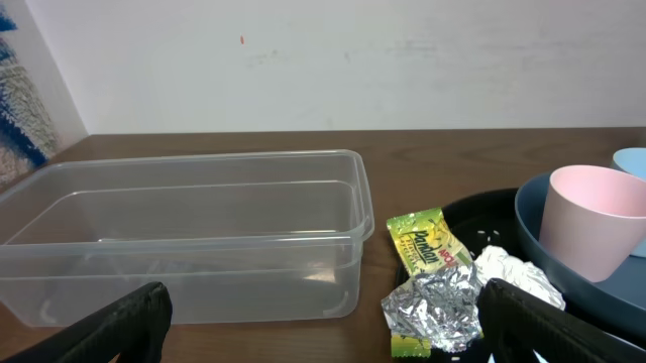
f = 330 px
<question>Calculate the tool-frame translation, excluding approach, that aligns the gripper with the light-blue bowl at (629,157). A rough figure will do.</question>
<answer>283 millimeters to the right; 40 millimeters down</answer>
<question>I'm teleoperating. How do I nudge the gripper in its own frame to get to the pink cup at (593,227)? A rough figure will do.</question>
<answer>202 millimeters to the right; 66 millimeters down; 134 millimeters forward</answer>
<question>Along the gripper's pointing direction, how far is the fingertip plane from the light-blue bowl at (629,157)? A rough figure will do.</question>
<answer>211 millimeters</answer>
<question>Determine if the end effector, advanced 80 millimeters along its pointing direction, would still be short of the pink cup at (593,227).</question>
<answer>yep</answer>
